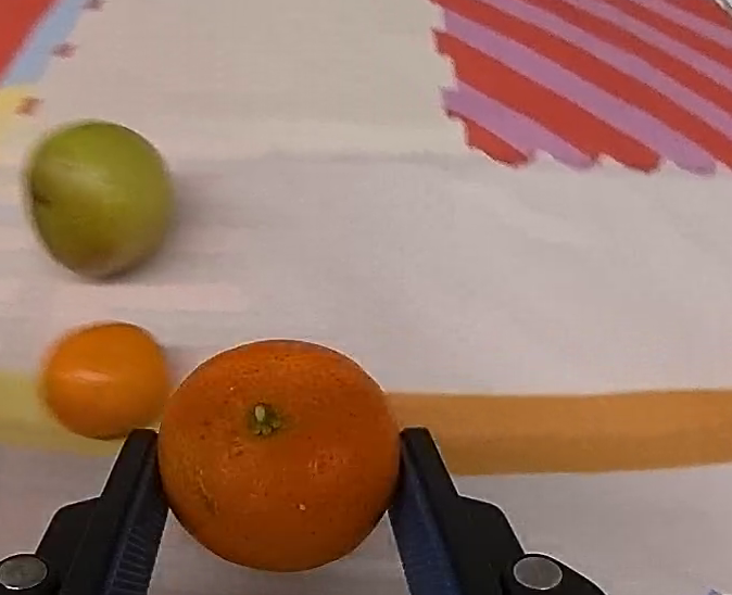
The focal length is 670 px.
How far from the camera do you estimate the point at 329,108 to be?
269 mm

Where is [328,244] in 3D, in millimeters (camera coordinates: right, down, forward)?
(-12, -17, 223)

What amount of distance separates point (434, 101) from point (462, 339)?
118 millimetres

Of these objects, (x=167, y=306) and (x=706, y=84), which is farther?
(x=706, y=84)

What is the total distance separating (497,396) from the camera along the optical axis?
0.621ft

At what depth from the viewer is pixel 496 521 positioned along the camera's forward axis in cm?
8.7

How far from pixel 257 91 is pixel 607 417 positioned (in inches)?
7.55

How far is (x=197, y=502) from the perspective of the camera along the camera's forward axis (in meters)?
0.097

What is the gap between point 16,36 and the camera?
312 mm

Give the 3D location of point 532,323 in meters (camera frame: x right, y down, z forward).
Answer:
(0.052, 0.008, 0.205)

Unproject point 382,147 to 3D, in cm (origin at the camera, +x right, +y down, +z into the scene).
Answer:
(0.7, -5.8, 25.4)

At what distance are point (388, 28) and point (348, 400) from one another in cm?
25.4

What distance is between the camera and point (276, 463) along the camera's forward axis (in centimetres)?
9.6

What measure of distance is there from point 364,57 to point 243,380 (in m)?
0.226

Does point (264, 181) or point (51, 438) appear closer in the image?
point (51, 438)

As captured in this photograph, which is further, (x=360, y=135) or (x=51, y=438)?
(x=360, y=135)

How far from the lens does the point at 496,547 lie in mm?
82

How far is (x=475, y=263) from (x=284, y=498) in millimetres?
139

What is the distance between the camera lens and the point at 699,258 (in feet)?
0.734

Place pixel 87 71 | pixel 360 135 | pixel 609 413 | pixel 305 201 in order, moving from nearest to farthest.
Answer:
1. pixel 609 413
2. pixel 305 201
3. pixel 360 135
4. pixel 87 71

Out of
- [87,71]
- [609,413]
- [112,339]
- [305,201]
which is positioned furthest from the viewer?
[87,71]

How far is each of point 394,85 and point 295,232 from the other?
0.314 feet

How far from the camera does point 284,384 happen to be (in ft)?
0.337
